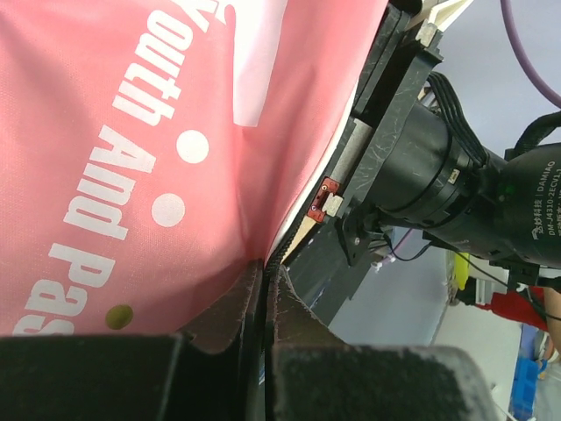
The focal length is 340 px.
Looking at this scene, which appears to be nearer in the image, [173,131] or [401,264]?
[173,131]

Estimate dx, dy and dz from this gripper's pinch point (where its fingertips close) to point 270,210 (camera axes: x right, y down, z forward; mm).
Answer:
(2, -26, -14)

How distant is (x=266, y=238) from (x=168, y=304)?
0.156ft

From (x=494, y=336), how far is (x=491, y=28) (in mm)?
2328

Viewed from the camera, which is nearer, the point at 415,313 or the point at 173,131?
the point at 173,131

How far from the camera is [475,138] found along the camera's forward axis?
163 mm

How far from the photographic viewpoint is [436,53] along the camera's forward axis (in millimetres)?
138

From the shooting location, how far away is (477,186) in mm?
166

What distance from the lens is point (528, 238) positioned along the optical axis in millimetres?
147

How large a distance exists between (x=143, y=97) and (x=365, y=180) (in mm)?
96

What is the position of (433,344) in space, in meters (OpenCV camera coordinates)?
(0.361, 0.321, 0.832)

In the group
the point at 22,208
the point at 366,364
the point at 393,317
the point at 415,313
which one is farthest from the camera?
the point at 415,313

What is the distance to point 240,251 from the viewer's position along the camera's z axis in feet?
0.468

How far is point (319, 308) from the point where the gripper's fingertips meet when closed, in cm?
24.2

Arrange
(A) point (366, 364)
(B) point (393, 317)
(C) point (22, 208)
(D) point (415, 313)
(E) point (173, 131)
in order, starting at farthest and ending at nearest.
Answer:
1. (D) point (415, 313)
2. (B) point (393, 317)
3. (E) point (173, 131)
4. (C) point (22, 208)
5. (A) point (366, 364)

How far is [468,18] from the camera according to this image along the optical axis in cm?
51.3

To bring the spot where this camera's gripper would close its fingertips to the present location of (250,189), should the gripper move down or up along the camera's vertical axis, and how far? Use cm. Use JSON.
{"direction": "up", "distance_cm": 3.4}

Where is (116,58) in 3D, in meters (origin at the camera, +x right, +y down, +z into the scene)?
(-0.064, -0.058, 0.127)

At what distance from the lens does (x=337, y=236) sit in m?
0.390

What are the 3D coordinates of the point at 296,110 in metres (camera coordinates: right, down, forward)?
(0.004, -0.041, 0.137)

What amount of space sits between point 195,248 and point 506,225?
0.460ft

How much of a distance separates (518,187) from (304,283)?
231 millimetres

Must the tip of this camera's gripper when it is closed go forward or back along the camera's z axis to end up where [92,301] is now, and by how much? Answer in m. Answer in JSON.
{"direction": "back", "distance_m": 0.024}

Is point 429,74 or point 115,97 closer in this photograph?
point 115,97

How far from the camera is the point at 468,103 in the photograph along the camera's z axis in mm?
590

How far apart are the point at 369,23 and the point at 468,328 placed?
255.6 cm

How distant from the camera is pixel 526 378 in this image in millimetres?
2160
